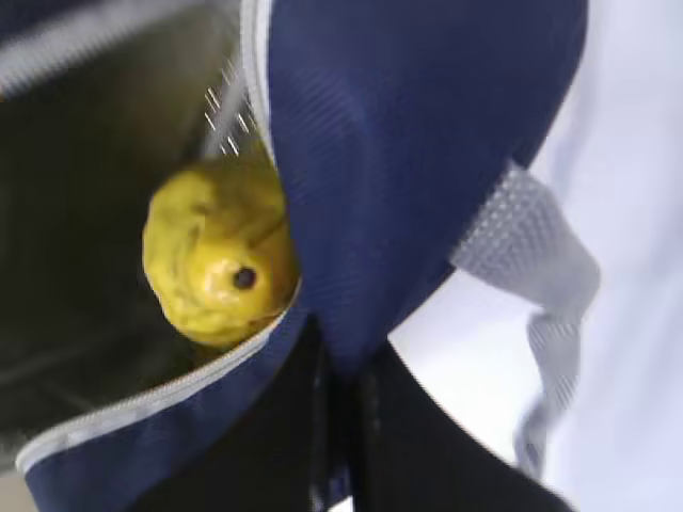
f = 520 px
In the real scene, the point at (501, 438) and the point at (425, 431) are separated by 27.5 centimetres, point to point.
In the real scene, the point at (391, 403) and the point at (367, 358) are separated by 1.4 centimetres, point to point.
The point at (391, 403) appears at a camera distance of 8.0 centimetres.
Comparing the point at (546, 474) and the point at (367, 358), the more distant object is the point at (546, 474).
With the point at (425, 431) set to zero depth, the point at (501, 438) sits at 24.5 centimetres.
Straight-line distance, the point at (617, 221) to the point at (546, 474): 15.3 centimetres.
Measured from the camera, the point at (660, 227) is 28.7 centimetres away.
